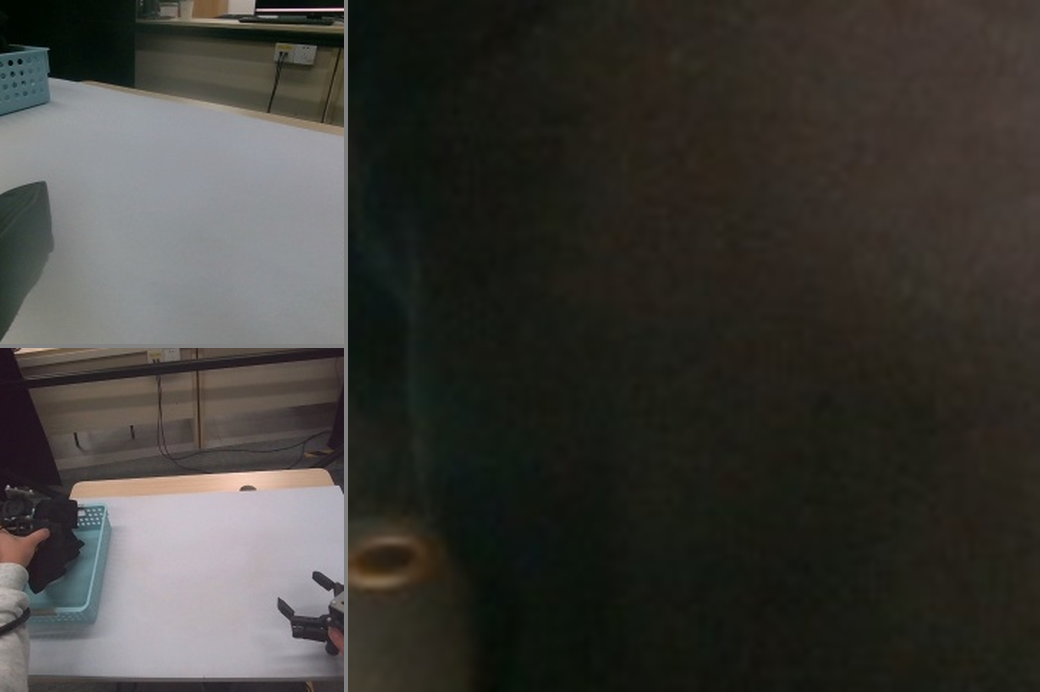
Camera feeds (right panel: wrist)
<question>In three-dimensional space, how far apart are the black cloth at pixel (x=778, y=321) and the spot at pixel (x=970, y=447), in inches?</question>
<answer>0.5 inches</answer>
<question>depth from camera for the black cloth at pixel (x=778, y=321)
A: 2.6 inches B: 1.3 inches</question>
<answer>A: 2.6 inches</answer>
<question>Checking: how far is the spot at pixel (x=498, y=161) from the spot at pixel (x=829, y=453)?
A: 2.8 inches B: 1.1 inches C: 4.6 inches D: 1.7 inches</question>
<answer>B: 1.1 inches</answer>
